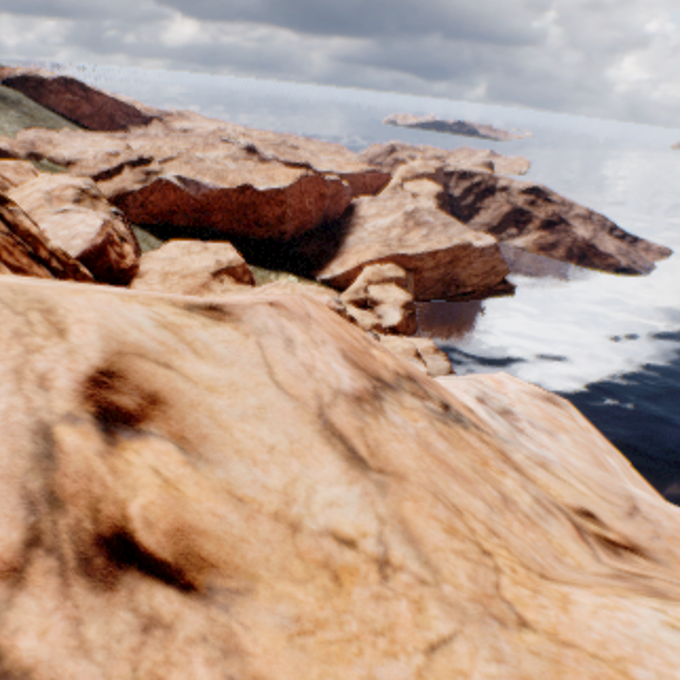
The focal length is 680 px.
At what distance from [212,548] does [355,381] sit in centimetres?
397

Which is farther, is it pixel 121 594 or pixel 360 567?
pixel 360 567

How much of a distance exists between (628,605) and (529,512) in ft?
6.19

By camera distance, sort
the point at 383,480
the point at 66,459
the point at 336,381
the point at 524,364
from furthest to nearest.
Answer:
the point at 524,364 → the point at 336,381 → the point at 383,480 → the point at 66,459

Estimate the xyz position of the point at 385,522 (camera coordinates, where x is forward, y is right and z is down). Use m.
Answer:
(6.14, 0.37, 1.67)

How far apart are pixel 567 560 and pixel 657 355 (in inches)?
3149

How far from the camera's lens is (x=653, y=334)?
87907mm

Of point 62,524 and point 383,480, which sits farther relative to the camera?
point 383,480

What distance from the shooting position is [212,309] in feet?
25.8

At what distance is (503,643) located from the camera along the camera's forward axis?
5.43 metres

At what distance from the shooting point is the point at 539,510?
8.74 metres

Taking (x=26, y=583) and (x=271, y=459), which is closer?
(x=26, y=583)

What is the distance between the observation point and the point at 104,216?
5630 centimetres

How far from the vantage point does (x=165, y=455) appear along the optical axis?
5.39 m

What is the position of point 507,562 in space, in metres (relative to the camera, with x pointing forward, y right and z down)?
(6.67, 1.55, 2.16)

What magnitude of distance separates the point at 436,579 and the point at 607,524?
5207 millimetres

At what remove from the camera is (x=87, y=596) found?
391cm

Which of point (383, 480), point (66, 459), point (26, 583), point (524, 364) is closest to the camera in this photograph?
point (26, 583)

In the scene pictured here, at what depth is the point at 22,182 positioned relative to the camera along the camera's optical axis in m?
64.0

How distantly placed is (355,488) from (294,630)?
1991mm

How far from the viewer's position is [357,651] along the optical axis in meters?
4.58

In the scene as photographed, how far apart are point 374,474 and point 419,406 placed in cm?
276

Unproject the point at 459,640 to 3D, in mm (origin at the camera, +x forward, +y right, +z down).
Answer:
(5202, 874, 2307)
